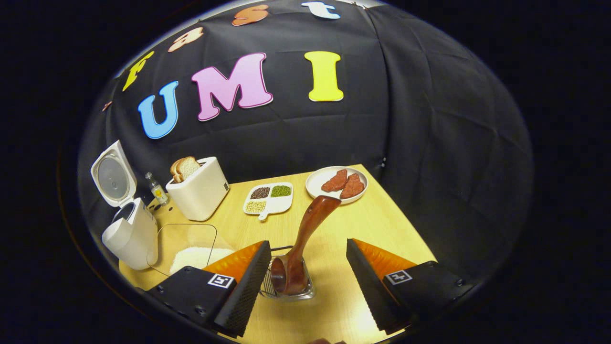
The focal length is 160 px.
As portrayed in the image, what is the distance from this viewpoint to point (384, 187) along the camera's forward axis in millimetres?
862

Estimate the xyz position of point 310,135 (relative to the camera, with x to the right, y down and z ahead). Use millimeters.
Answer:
(22, -210, 672)

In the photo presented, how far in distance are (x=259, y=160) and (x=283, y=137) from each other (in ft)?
0.542

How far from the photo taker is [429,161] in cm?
52.8

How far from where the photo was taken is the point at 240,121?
0.574 meters

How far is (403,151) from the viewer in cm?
66.8

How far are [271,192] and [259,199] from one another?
49 mm

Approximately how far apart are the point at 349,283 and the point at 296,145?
2.045 ft

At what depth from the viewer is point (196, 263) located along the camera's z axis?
23.8cm

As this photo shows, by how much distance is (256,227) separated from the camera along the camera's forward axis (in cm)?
36.8

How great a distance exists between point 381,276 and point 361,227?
274mm

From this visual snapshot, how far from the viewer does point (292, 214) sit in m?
0.401

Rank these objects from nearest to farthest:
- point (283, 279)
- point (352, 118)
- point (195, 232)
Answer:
1. point (283, 279)
2. point (195, 232)
3. point (352, 118)

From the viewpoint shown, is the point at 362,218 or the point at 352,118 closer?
the point at 362,218

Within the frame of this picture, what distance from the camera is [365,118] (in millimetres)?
671

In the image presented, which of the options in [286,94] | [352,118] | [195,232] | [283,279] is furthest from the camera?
[352,118]

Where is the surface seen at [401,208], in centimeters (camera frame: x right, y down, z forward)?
(56.1, 21.1, 75.9)

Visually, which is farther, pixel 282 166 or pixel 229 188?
pixel 282 166

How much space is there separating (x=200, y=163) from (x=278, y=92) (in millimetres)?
448

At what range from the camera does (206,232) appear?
1.136ft

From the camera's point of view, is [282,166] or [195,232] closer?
[195,232]

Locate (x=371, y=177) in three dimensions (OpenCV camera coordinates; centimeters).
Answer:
(22.7, 0.5, 49.9)

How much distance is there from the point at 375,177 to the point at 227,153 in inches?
32.93
